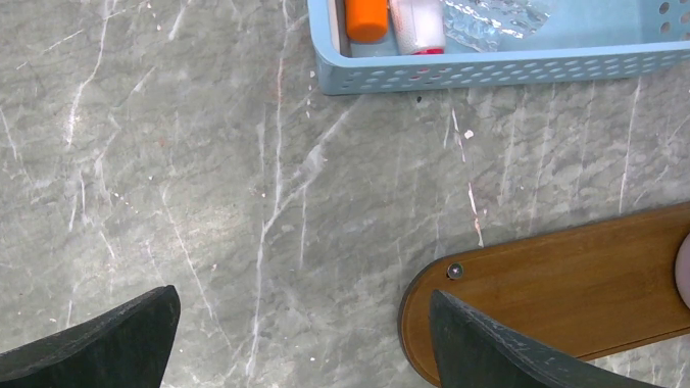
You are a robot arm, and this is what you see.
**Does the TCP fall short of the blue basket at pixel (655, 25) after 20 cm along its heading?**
Yep.

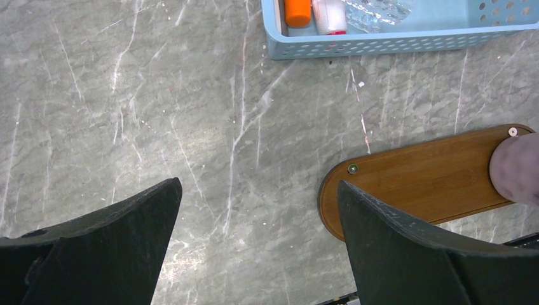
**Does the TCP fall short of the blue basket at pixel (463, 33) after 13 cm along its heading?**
Yep.

